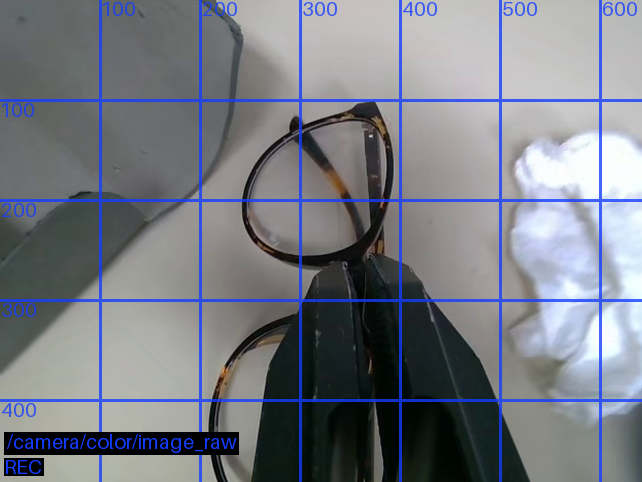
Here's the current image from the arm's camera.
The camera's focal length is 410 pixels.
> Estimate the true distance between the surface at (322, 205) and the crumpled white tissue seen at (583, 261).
About 9.4 cm.
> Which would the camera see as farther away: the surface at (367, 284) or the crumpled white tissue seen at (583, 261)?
The crumpled white tissue seen at (583, 261).
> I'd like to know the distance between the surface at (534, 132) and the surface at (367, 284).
About 12.1 cm.
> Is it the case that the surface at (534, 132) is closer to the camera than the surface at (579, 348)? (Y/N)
N.
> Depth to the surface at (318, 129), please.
About 14.6 cm.
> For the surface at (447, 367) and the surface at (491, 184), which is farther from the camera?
The surface at (491, 184).
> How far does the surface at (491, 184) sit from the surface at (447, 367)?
About 10.7 cm.
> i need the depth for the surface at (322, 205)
About 13.6 cm.
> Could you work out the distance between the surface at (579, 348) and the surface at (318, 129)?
About 11.4 cm.
